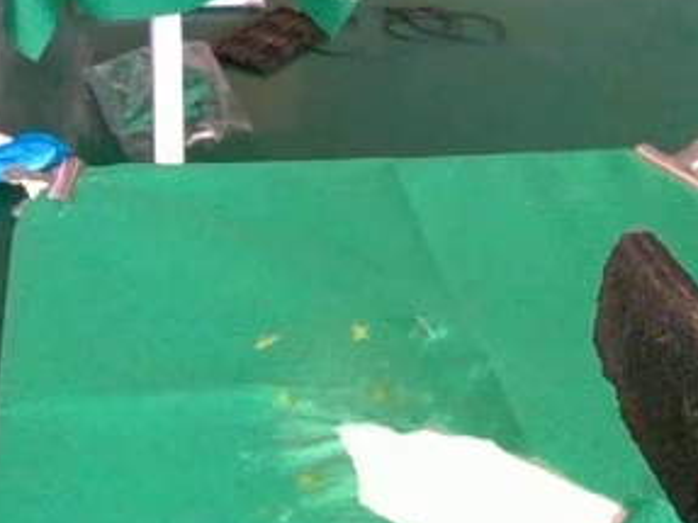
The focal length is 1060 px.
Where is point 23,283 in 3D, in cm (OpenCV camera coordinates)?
(-24.8, 1.7, 78.1)

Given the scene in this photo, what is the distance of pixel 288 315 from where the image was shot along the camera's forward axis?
778mm

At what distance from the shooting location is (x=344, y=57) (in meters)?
2.422

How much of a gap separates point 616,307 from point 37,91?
7.795 feet

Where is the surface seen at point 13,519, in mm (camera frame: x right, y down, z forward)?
(-198, 152, 610)

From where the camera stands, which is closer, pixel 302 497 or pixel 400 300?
pixel 302 497

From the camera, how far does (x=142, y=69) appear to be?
94.83 inches

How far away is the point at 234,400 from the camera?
27.72 inches

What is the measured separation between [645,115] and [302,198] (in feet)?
5.092

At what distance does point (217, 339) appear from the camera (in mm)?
752

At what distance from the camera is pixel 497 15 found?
2607mm

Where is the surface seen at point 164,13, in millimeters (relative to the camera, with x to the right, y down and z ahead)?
(-326, -435, 1813)

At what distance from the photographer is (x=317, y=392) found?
717mm

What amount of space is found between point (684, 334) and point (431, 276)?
0.701m

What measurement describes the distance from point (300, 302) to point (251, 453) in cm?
15.4

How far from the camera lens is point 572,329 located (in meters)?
0.794

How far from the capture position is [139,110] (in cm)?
227.4

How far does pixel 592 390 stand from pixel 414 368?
0.117m

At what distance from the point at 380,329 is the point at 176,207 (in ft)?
0.702
